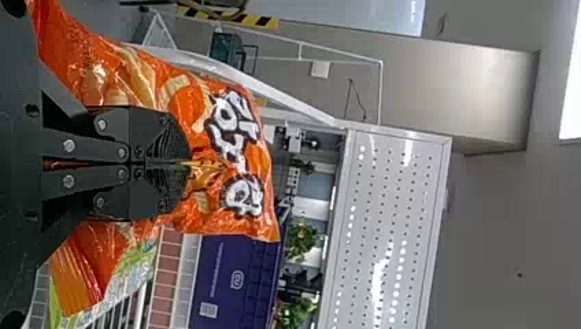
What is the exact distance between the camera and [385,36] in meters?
2.19

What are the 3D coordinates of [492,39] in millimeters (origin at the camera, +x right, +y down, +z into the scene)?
(1904, -1173, 2770)

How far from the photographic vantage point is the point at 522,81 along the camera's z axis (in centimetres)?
210.0

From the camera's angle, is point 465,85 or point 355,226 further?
point 465,85

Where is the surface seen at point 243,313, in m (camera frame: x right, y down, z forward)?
(-0.180, 0.570, 1.123)

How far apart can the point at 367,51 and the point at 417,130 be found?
2.263 ft

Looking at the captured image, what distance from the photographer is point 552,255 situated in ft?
5.66

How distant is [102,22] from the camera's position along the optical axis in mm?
1591

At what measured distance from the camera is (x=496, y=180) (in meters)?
2.34

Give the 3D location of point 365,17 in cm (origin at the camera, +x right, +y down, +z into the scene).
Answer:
(61.8, -121.3, 244.7)

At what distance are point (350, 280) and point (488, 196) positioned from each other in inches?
94.41

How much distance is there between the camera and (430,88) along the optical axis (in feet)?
7.02

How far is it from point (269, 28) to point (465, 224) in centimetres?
240.1

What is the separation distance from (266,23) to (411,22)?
1.20 metres

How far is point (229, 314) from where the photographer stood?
113.0 centimetres

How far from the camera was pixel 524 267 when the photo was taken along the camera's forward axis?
1.92 metres

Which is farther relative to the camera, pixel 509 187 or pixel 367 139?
pixel 509 187

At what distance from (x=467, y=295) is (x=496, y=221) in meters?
0.70

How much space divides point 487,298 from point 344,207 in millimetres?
2355

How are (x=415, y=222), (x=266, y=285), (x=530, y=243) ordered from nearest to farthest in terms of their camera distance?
(x=415, y=222) < (x=266, y=285) < (x=530, y=243)

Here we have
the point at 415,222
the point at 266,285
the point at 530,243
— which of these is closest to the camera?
the point at 415,222

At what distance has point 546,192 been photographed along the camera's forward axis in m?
1.84

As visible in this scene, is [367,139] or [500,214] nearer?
[367,139]
